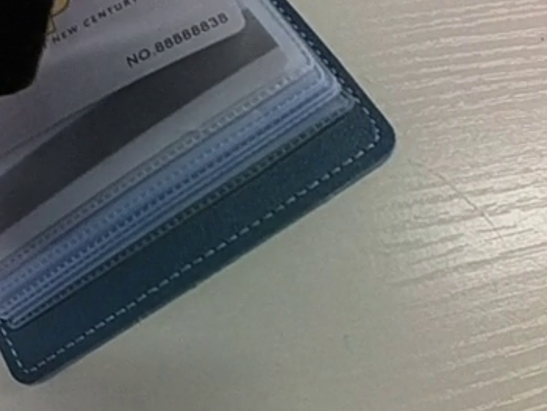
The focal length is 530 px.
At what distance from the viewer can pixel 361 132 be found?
0.374ft

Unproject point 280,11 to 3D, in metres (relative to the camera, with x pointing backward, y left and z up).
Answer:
(-0.124, -0.002, 0.047)

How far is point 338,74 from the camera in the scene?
0.118 m

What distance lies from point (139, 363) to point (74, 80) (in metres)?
0.067

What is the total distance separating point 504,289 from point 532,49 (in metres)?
0.060

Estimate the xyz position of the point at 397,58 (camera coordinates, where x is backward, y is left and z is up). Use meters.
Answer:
(-0.123, -0.030, 0.035)

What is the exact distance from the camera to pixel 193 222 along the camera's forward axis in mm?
112

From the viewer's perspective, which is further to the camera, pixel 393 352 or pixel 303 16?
pixel 303 16

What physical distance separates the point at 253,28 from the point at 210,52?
11 millimetres

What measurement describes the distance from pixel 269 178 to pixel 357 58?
3.8 centimetres

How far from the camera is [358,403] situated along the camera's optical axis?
106mm

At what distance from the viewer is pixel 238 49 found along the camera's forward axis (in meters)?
0.114

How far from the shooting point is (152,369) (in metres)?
0.112

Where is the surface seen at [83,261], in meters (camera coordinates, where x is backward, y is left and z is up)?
(-0.110, 0.041, -0.012)

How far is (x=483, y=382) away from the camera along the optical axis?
0.104 m

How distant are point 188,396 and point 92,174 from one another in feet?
0.173

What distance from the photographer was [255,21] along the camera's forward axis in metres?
0.116

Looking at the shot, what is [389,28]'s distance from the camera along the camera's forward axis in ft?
0.410

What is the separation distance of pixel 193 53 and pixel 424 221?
2.47 inches
